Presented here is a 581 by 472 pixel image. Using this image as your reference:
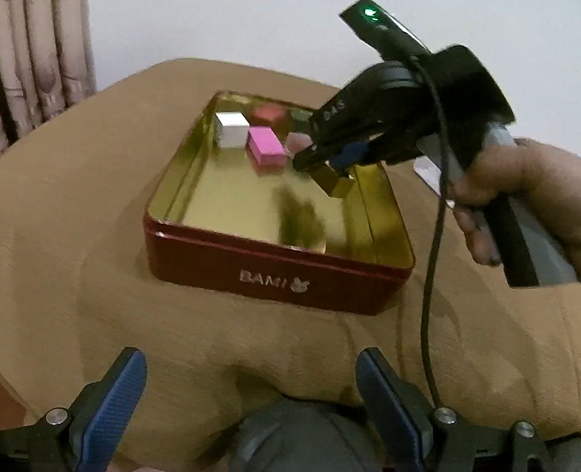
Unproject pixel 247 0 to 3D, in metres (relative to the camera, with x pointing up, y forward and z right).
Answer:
(0.501, 0.521, -0.071)

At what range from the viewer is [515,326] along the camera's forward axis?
9.82 inches

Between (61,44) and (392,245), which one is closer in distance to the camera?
(392,245)

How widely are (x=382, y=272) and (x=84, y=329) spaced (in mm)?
198

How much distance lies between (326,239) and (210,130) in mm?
178

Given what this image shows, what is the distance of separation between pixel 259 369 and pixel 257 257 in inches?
2.76

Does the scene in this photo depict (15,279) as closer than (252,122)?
Yes

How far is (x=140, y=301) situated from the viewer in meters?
0.185

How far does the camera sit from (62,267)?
188 millimetres

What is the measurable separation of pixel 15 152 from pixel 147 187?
0.688 ft

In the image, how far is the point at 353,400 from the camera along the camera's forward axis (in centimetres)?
18.4

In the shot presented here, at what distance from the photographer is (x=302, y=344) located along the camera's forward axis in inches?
7.60

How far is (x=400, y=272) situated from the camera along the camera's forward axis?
19.0 centimetres

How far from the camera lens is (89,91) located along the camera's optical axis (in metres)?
0.687

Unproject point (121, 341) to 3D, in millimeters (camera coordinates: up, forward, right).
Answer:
(-66, 168, -106)

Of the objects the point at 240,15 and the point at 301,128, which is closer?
the point at 301,128

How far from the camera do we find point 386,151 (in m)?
0.209

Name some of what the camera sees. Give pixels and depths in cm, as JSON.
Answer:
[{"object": "worktop", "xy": [51, 248], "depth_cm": 19.5}]
